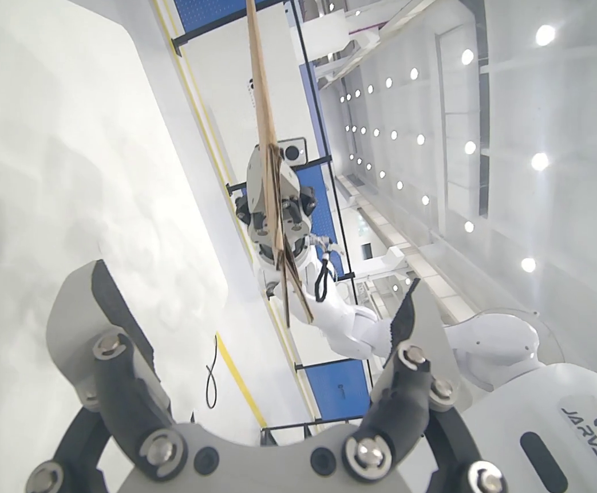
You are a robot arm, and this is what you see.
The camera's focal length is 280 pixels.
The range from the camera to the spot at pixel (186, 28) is 2.510 m.
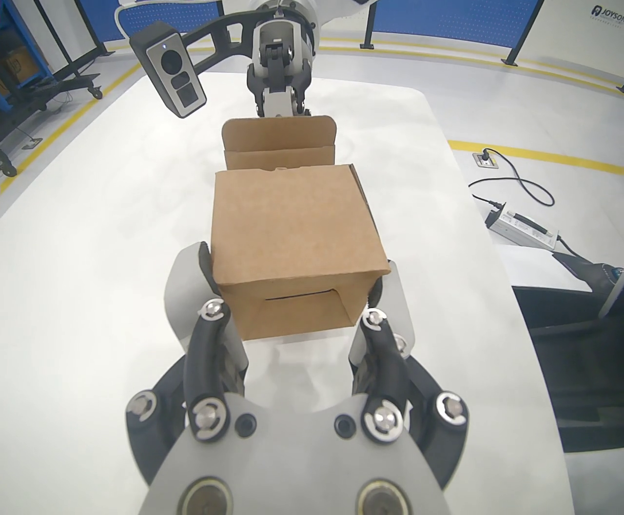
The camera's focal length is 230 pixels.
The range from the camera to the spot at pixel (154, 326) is 0.197 m.
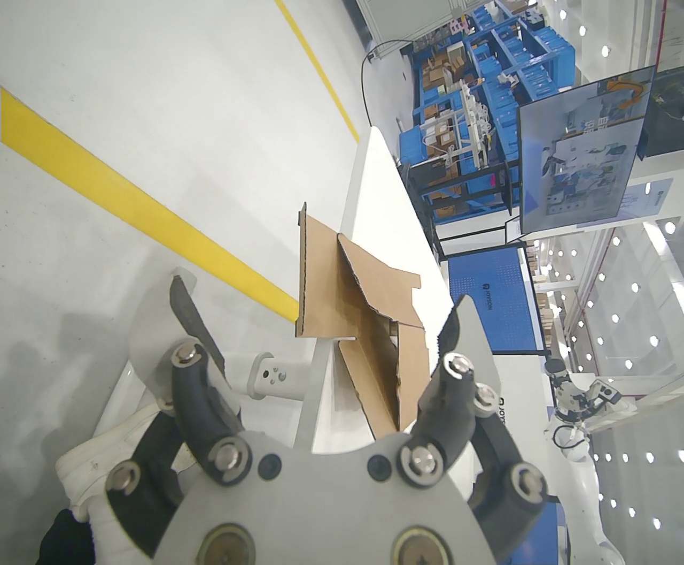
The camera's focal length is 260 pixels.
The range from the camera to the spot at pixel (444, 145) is 2.854 m.
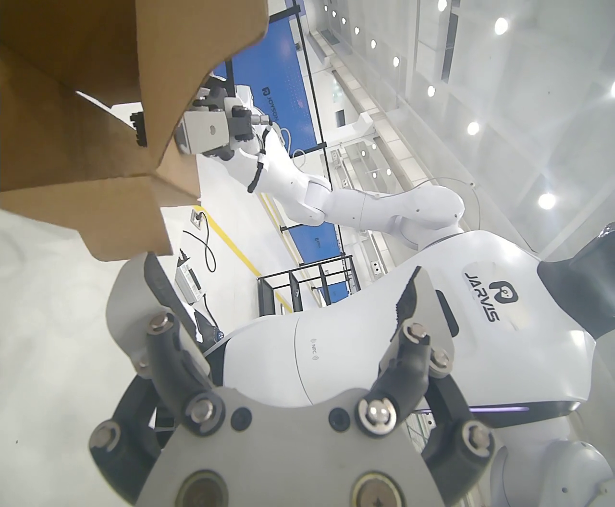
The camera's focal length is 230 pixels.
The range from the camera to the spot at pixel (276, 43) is 2.159 m.
